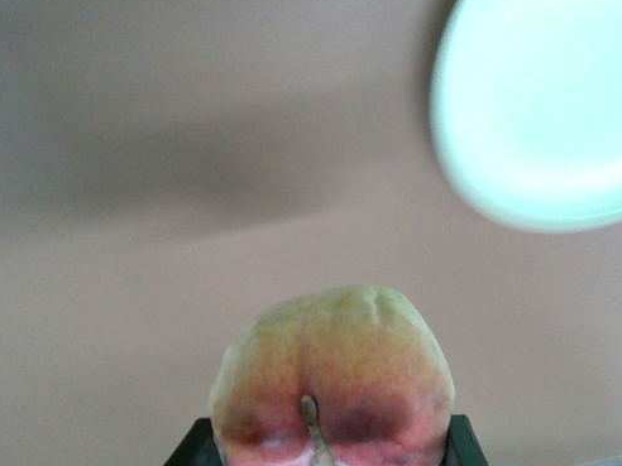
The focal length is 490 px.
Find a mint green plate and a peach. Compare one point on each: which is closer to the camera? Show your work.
Mint green plate: pixel (598, 80), depth ≈ 28.7 cm
Peach: pixel (331, 395), depth ≈ 13.2 cm
Compare the depths: 13.2 < 28.7
Closer: peach
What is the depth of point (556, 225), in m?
0.351
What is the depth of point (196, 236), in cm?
33.4
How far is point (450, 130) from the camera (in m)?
0.287
